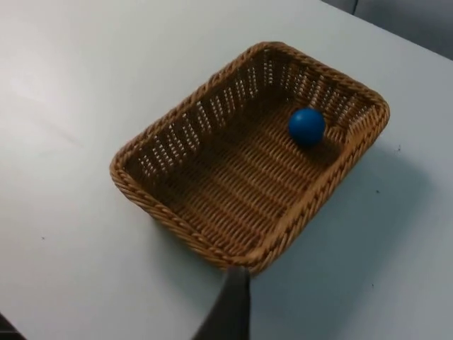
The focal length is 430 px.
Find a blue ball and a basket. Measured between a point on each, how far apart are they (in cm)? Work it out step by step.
Blue ball: at (307, 124), depth ≈ 51.7 cm
Basket: at (217, 170), depth ≈ 51.9 cm
Difference in the image plane ≈ 12.1 cm
Depth difference = 51.9 − 51.7 = 0.2 cm
Total distance = √(difference in the image plane² + depth difference²) = √(12.1² + 0.2²) = 12.1 cm
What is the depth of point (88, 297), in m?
0.424
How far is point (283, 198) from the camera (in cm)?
50.1
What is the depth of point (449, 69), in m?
0.665
